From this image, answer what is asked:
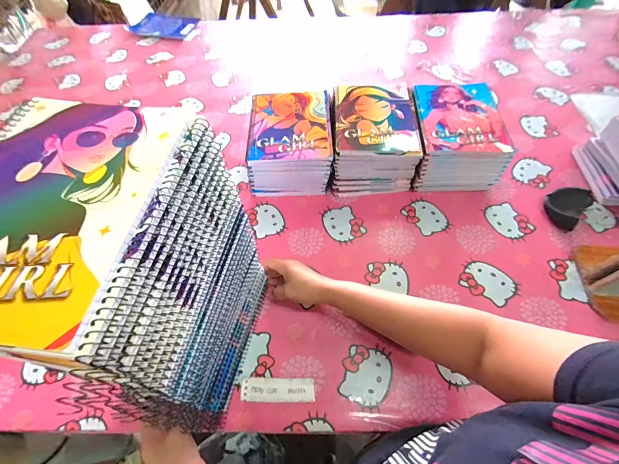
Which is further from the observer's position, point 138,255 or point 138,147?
point 138,147

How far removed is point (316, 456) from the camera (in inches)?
41.29

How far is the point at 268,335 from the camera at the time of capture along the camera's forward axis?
486 mm

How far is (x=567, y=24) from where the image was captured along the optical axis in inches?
40.01

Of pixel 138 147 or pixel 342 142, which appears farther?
pixel 342 142

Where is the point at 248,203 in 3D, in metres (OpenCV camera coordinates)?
(-0.127, -0.060, 0.628)

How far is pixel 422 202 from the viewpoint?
614 millimetres

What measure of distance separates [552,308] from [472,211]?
8.24 inches

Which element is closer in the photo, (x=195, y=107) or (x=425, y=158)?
(x=425, y=158)

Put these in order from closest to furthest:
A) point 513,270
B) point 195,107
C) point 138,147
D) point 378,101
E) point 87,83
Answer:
point 138,147 → point 513,270 → point 378,101 → point 195,107 → point 87,83

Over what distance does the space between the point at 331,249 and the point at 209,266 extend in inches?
12.09

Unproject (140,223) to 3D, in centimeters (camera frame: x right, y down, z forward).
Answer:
(-11.1, -0.6, 19.9)

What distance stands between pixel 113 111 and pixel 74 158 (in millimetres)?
58

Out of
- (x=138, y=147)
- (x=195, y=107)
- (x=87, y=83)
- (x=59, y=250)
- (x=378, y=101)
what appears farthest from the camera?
(x=87, y=83)

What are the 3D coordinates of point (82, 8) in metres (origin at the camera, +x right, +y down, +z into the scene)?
(-0.917, -0.907, 1.221)

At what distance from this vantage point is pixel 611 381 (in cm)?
20.3

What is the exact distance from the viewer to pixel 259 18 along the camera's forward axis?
2079 mm

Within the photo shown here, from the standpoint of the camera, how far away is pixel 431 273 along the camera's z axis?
0.533 meters

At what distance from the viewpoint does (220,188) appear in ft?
0.968

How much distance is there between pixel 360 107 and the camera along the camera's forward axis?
23.64 inches

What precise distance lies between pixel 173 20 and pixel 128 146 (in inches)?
44.08

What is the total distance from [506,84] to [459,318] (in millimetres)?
804

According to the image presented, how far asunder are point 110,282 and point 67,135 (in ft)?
0.481
